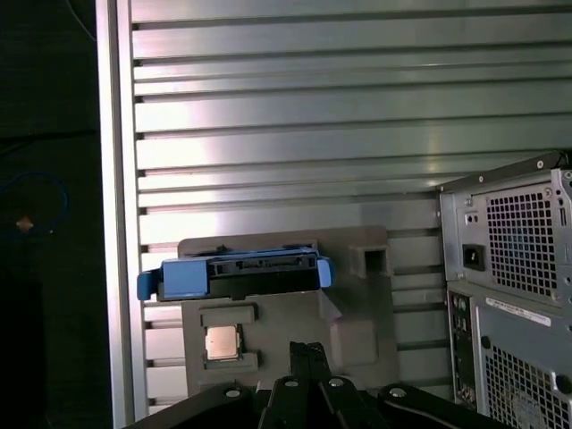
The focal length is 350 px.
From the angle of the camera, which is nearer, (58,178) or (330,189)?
(330,189)

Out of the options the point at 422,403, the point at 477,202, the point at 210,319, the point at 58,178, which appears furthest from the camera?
the point at 58,178

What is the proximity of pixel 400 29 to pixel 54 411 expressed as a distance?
4.667ft

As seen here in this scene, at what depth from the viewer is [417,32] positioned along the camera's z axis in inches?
15.00

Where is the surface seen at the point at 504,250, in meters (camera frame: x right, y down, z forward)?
(0.180, 0.027, 0.288)

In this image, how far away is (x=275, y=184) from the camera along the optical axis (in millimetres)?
374

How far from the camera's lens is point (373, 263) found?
0.35 meters

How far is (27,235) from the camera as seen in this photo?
1.16 m

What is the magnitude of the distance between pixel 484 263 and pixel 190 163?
0.992ft

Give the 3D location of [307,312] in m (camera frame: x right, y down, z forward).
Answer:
(0.021, 0.096, 0.362)

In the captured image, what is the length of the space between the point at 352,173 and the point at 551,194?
18.2 centimetres

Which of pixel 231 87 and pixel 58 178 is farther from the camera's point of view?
pixel 58 178

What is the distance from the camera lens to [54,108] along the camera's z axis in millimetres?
1188

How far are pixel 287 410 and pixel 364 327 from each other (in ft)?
0.47

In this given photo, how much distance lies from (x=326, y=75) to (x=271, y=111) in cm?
7.1

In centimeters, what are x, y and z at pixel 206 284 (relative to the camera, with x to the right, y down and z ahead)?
(-4.8, 4.0, 21.1)

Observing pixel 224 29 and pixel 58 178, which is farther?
pixel 58 178

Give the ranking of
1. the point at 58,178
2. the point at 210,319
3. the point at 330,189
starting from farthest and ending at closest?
the point at 58,178, the point at 330,189, the point at 210,319

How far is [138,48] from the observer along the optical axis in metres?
0.38

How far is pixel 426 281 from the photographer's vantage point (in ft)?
1.23

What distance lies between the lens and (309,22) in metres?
0.38

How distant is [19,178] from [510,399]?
142.4 centimetres

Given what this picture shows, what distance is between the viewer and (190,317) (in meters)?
0.36
